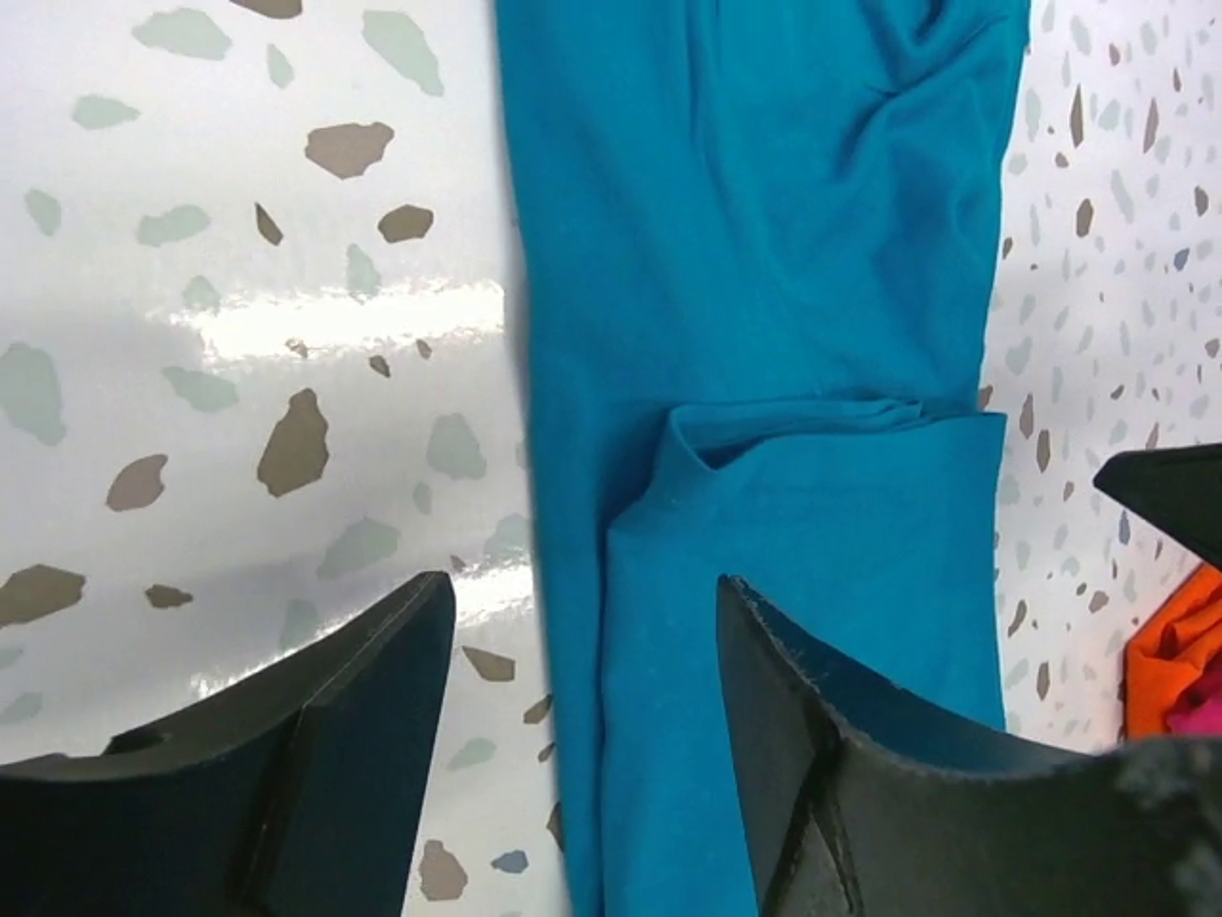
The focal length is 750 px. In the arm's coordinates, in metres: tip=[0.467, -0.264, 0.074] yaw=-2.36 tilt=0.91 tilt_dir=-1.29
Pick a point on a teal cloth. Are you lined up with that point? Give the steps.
Teal cloth: at (757, 182)
Where the gripper would land, going straight down: (472, 540)
Offset right in the image ≈ 0.093 m
Offset up in the image ≈ 0.106 m
Image right, in the arm's axes = (cos(yaw), sin(yaw)) = (cos(-2.36), sin(-2.36)) = (-0.710, -0.704)
Image up, in the arm's axes = (-sin(yaw), cos(yaw)) = (0.704, -0.710)
Move = offset right · image right + offset up · image up = 0.093 · (-0.710, -0.704) + 0.106 · (0.704, -0.710) = (0.009, -0.141) m
Goal = tip + move = (0.467, -0.264) + (0.009, -0.141) = (0.476, -0.405) m
Distance to move = √(0.009² + (-0.141)²) = 0.141 m
Lined up (within 0.02 m)? 0.141 ≥ 0.02, so no
